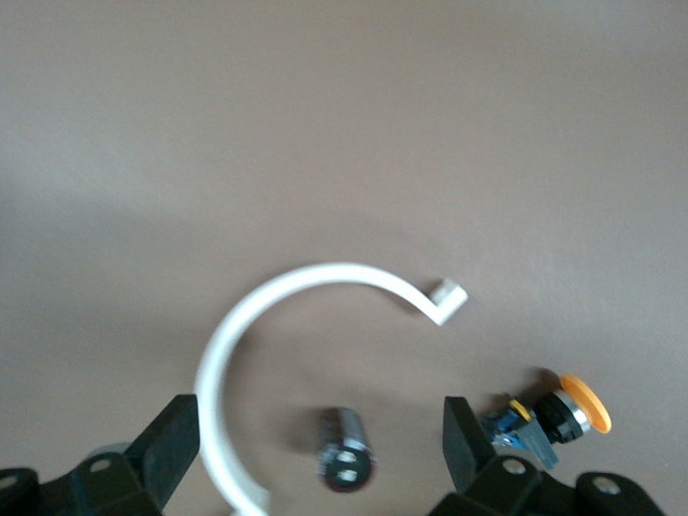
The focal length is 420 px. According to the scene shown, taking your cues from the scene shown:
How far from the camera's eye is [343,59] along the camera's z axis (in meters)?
0.26

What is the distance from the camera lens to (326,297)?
0.838 feet

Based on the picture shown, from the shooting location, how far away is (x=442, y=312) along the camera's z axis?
238 mm

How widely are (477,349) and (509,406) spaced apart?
3.9 cm

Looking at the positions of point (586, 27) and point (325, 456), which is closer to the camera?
point (325, 456)

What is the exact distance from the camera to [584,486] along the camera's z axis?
0.10 metres

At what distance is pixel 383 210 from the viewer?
0.26m

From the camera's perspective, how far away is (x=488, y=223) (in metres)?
0.26

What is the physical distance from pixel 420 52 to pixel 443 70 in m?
0.02

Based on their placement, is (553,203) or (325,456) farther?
(553,203)

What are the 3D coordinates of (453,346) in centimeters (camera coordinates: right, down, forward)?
(6.7, 5.3, 26.3)

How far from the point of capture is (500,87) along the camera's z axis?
0.26 meters

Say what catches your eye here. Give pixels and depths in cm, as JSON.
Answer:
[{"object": "capacitor", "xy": [344, 450], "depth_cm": 21.0}, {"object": "orange-capped push button", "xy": [559, 411], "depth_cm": 24.1}, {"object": "white arc-shaped clip", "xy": [260, 301], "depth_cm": 23.1}]

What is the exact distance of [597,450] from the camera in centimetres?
27.3

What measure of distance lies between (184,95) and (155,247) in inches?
3.64

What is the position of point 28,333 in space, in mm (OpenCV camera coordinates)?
(-186, 41, 240)

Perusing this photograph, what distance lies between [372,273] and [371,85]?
0.387ft

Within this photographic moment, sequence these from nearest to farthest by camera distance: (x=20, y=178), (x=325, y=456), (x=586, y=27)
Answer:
1. (x=325, y=456)
2. (x=20, y=178)
3. (x=586, y=27)
